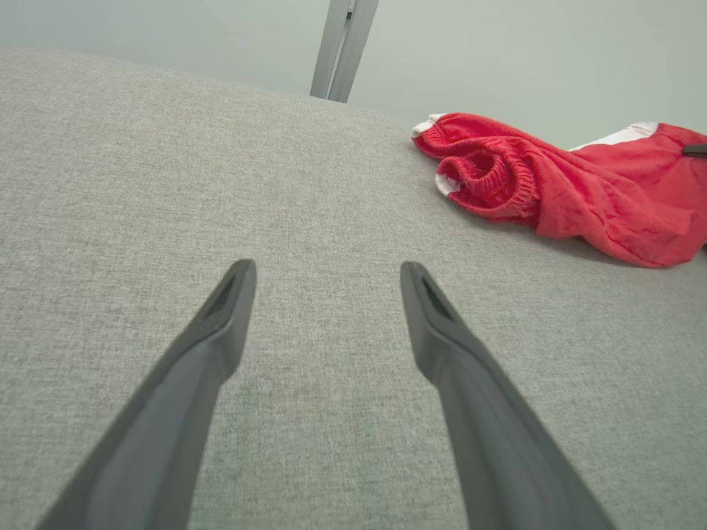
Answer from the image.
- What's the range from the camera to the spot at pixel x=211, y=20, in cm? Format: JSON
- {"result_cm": 54.5}
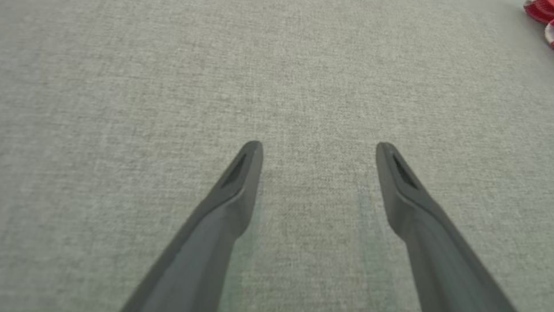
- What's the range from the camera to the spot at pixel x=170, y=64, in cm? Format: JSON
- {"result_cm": 14.5}
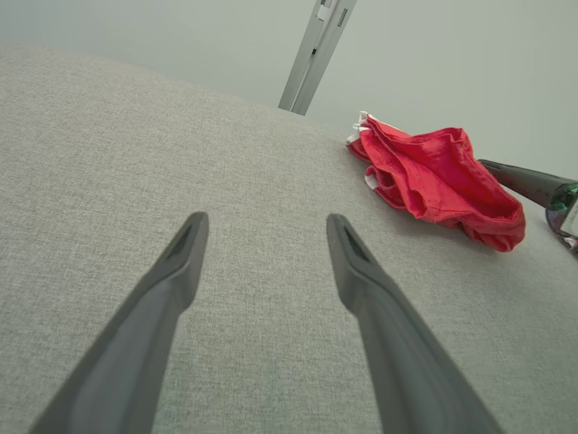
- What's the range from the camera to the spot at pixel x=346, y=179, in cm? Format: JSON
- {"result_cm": 32.6}
